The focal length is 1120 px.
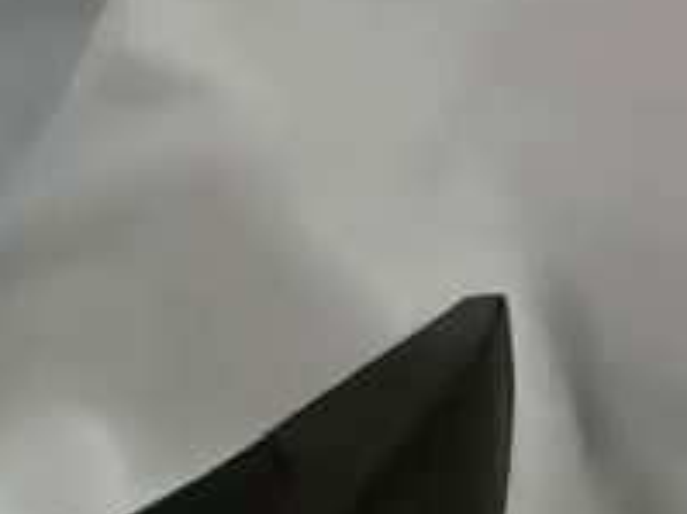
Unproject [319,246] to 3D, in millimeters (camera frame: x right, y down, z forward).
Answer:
(-3, -2, 169)

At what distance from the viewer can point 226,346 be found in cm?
18.2

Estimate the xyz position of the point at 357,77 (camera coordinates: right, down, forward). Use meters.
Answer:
(0.002, -0.026, 0.163)

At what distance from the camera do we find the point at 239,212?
7.01 inches

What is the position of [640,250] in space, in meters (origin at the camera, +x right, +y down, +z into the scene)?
(0.036, -0.001, 0.132)

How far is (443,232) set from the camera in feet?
0.50

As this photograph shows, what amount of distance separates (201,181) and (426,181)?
0.04 metres

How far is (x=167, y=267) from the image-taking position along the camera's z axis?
0.19 meters

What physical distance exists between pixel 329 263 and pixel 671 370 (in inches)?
2.21

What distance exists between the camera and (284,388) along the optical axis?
0.17 m

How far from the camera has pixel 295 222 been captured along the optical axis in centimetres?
17.1

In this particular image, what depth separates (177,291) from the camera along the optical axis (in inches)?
7.43

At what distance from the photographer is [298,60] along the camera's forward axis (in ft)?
0.56

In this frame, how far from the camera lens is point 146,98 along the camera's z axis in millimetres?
189
